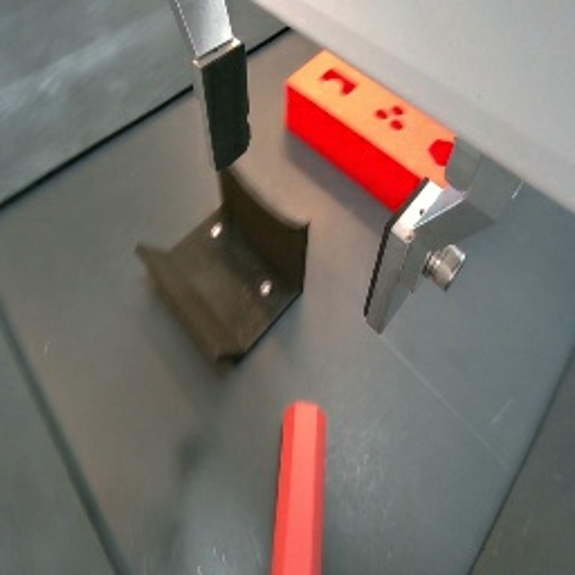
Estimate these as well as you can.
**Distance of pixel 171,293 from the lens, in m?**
0.298

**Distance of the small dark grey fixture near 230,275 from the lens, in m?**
0.345

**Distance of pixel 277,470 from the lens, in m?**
0.274

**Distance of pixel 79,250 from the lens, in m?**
0.365

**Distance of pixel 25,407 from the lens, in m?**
0.276

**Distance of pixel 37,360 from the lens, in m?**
0.311

